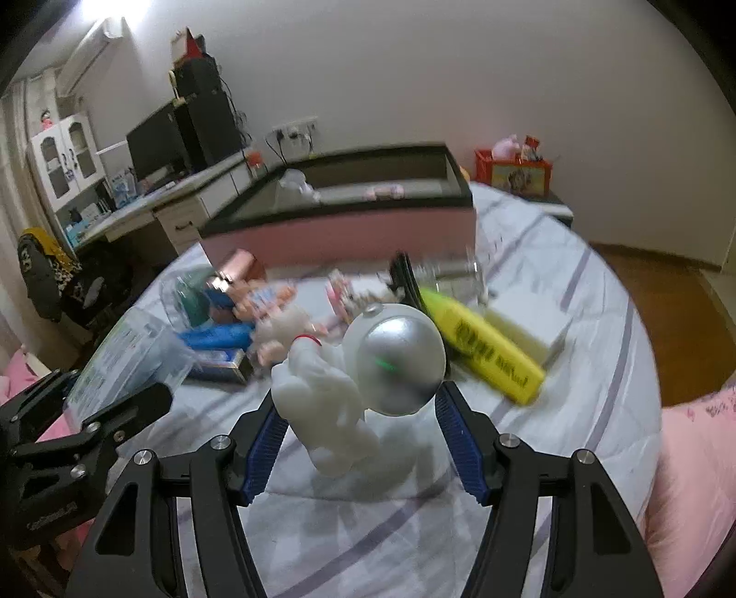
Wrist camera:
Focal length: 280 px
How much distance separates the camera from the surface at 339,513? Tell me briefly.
Somewhere near 10.8 centimeters.

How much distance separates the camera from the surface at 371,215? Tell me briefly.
Somewhere near 22.4 centimeters.

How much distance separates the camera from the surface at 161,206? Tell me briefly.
Somewhere near 93.5 centimeters.

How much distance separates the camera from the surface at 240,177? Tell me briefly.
Somewhere near 115.0 centimeters.

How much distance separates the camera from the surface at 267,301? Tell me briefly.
Somewhere near 18.6 centimeters.

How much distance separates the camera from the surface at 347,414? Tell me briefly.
Somewhere near 9.1 centimeters.

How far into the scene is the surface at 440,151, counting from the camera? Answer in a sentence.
That's 35.9 centimeters.

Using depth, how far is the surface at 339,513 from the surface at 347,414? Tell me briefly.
Looks like 6.1 centimeters.

